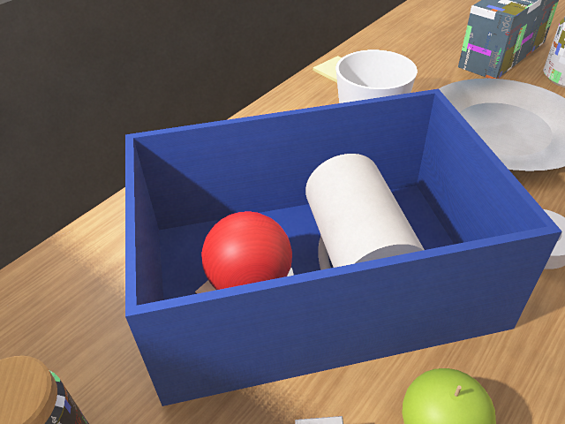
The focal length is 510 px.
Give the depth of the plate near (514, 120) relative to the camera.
Roughly 66.0 cm.
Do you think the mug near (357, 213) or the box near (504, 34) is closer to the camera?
The mug.
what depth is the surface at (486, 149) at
Roughly 42.9 cm.
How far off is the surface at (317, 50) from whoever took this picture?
Roughly 127.1 cm.
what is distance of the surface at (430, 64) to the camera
Roughly 78.0 cm.
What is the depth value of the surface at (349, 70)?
Roughly 60.3 cm.
